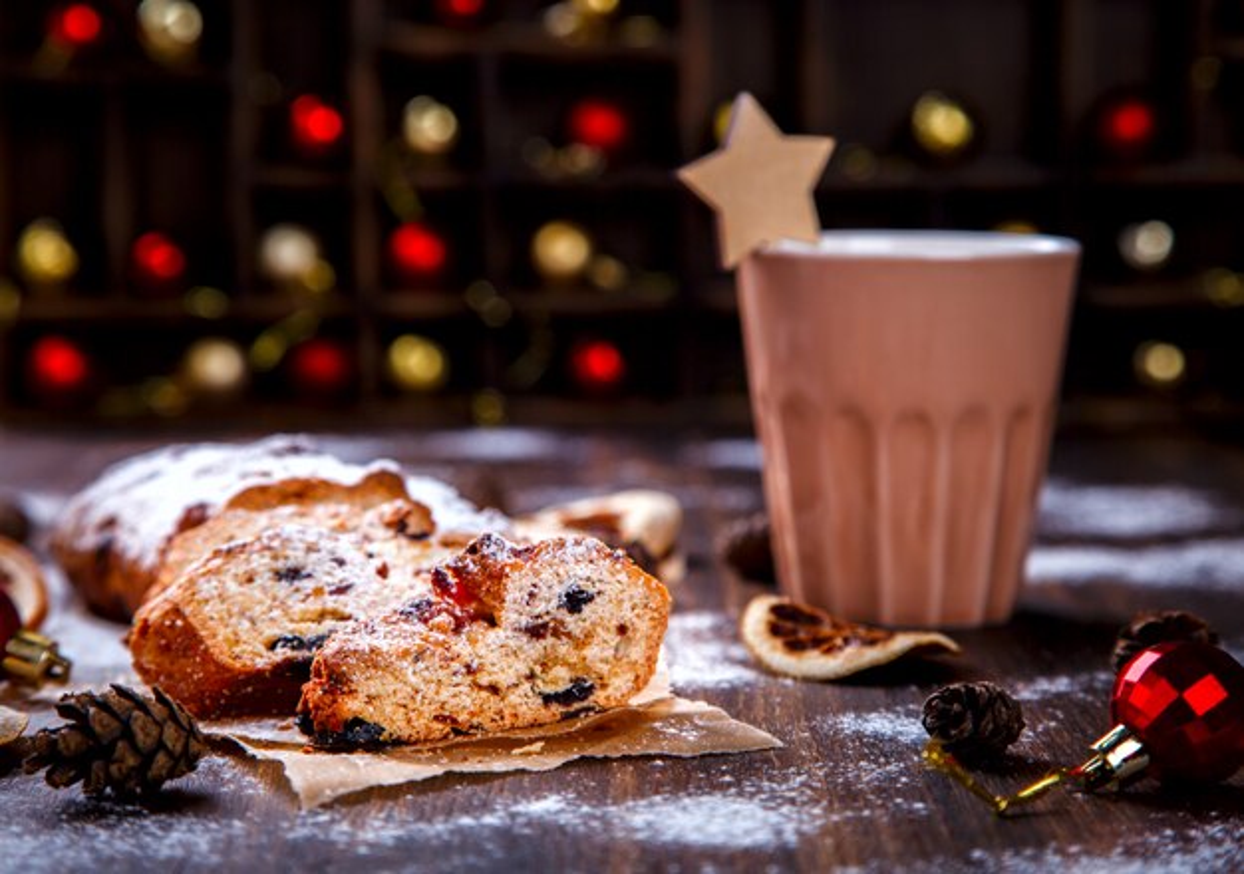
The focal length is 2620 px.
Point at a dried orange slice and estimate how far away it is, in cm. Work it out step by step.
Location: (825, 640)
Edge pixels: (740, 632), (956, 652)
Apparent span = √((956 − 740)² + (652 − 632)²) = 217 px
Real span ≈ 5.5 cm
Distance from the camera = focal length × real span / apparent span = 2620 × 5.5 / 217 = 66.4 cm
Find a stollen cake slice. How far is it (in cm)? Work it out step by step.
Location: (493, 646)
Edge pixels: (299, 706), (668, 594)
Apparent span = √((668 − 299)² + (706 − 594)²) = 386 px
Real span ≈ 8.7 cm
Distance from the camera = focal length × real span / apparent span = 2620 × 8.7 / 386 = 59.1 cm
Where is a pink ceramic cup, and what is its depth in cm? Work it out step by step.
Location: (907, 414)
Edge pixels: (895, 624), (915, 231)
Apparent span = √((915 − 895)² + (624 − 231)²) = 394 px
Real span ≈ 10.5 cm
Distance from the camera = focal length × real span / apparent span = 2620 × 10.5 / 394 = 69.8 cm
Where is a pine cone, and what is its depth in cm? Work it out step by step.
Location: (118, 743)
Edge pixels: (34, 749), (201, 735)
Apparent span = √((201 − 34)² + (749 − 735)²) = 168 px
Real span ≈ 3.6 cm
Distance from the camera = focal length × real span / apparent span = 2620 × 3.6 / 168 = 56.1 cm
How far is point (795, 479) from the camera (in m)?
0.713
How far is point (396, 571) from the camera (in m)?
0.641
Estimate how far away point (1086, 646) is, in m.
0.686
